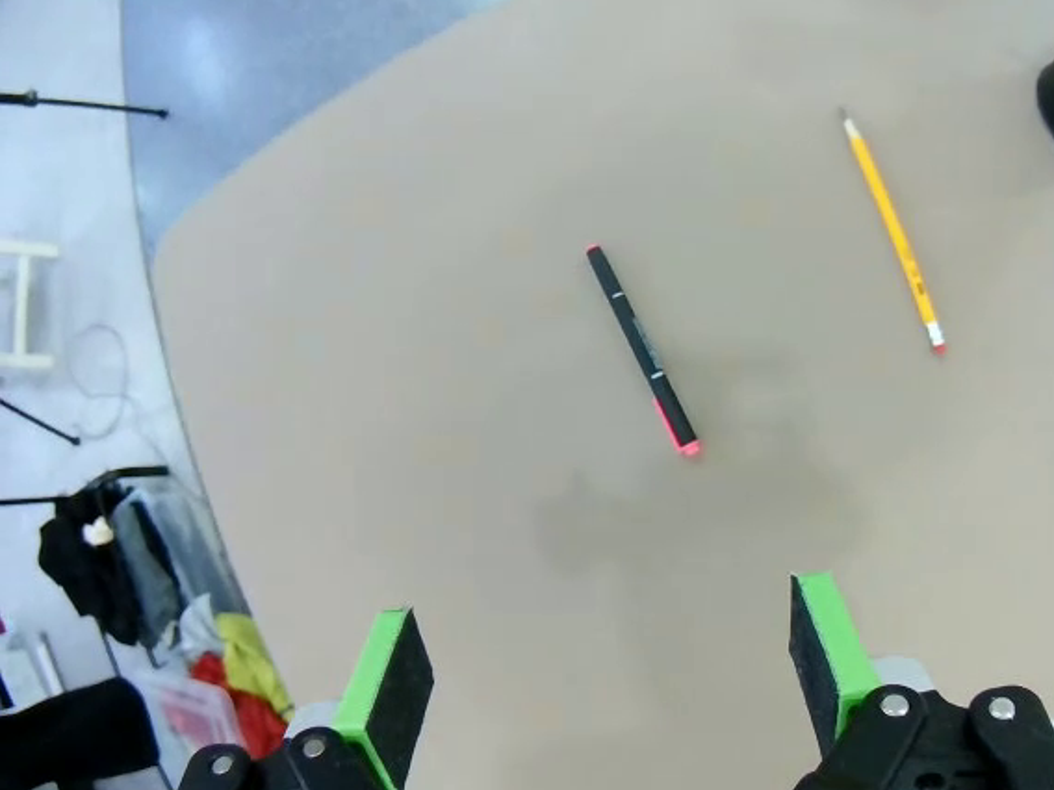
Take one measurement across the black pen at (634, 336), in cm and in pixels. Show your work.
Actual size ~ 13.5 cm
Opposite edges: (589, 247), (693, 454)
Size in the image = sqrt((693 - 589)**2 + (454 - 247)**2) = 232 px
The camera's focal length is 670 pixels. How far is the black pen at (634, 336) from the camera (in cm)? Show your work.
Distance from the camera = focal length * actual size / size in the image = 670 * 13.5 / 232 = 39.0 cm
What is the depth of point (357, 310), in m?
0.430
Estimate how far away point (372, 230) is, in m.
0.429
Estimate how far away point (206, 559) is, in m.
1.527
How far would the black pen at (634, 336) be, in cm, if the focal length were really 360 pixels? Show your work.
Distance from the camera = focal length * actual size / size in the image = 360 * 13.5 / 232 = 20.9 cm
